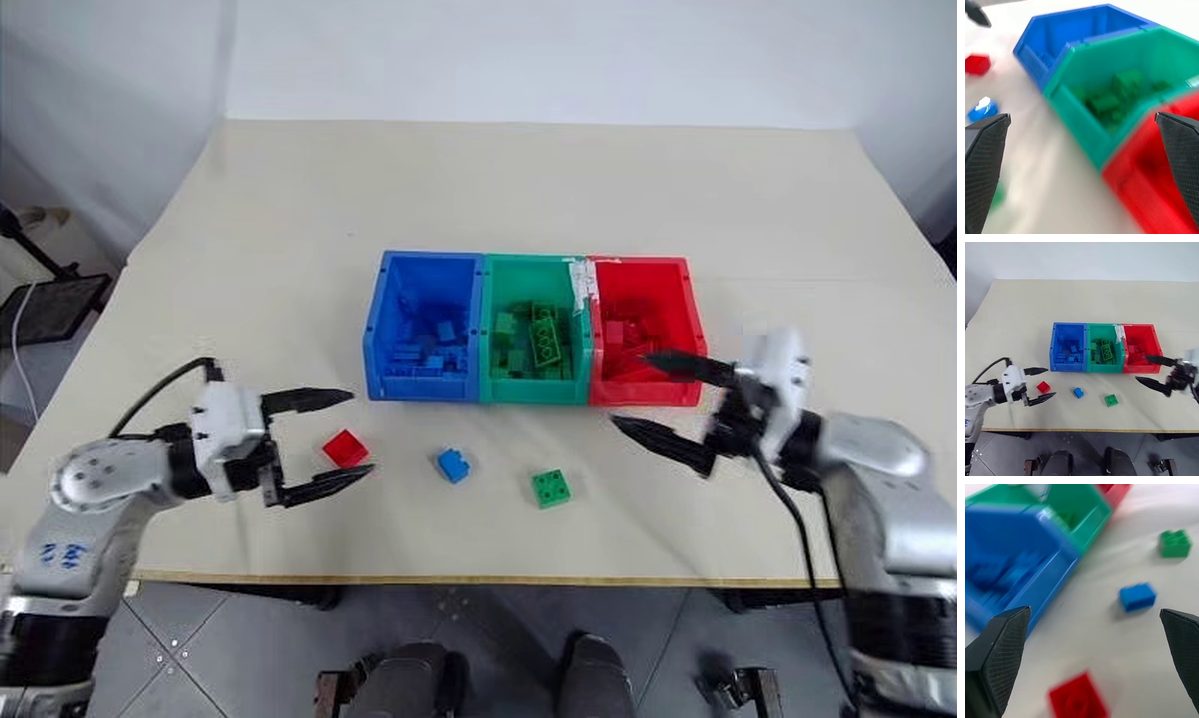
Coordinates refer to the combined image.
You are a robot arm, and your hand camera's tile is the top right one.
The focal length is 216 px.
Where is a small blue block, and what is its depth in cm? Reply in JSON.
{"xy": [983, 109], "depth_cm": 25.3}
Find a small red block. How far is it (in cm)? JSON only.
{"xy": [976, 64], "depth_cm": 32.6}
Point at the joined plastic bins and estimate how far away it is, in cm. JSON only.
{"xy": [1082, 131], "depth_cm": 20.6}
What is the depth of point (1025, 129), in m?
0.266
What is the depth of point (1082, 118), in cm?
21.0
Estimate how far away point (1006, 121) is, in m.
0.099
